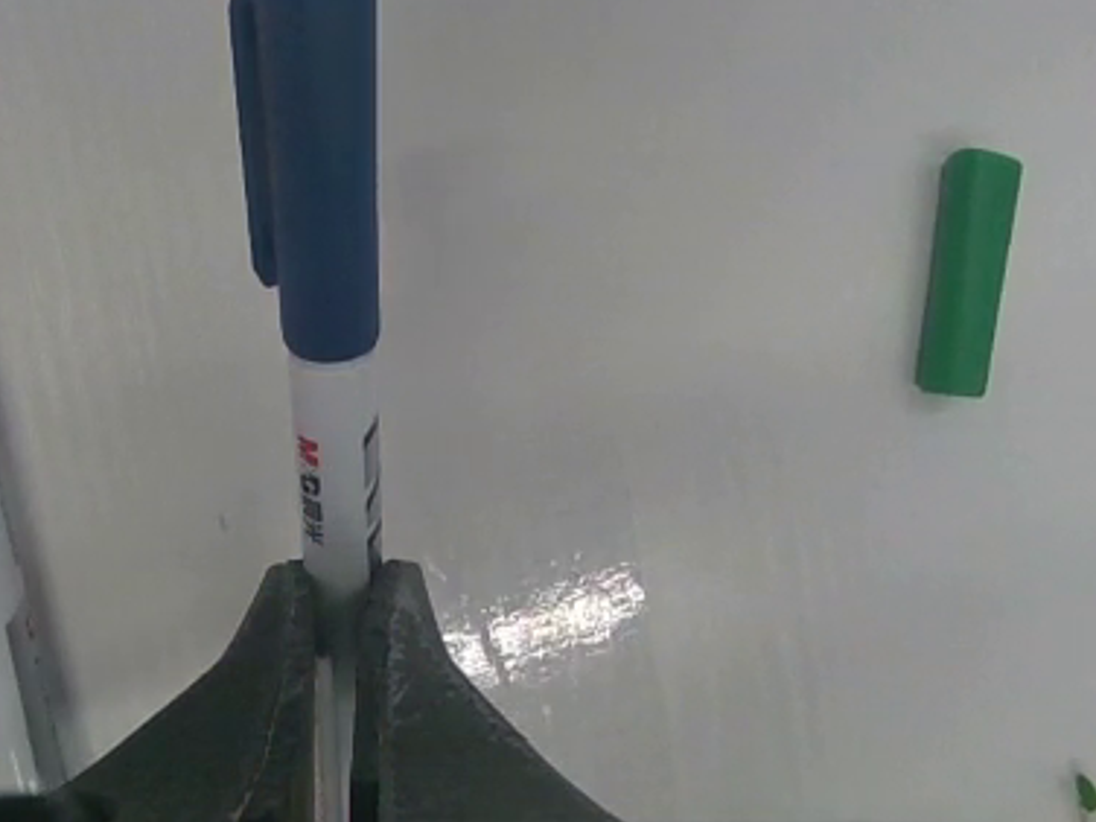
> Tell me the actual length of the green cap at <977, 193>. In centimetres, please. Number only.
4.2
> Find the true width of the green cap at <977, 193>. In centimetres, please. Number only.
1.2
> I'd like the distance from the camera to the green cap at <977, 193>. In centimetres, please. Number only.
18.9
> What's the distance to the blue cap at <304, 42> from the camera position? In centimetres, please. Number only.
10.7
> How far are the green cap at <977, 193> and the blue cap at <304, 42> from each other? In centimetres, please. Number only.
13.3
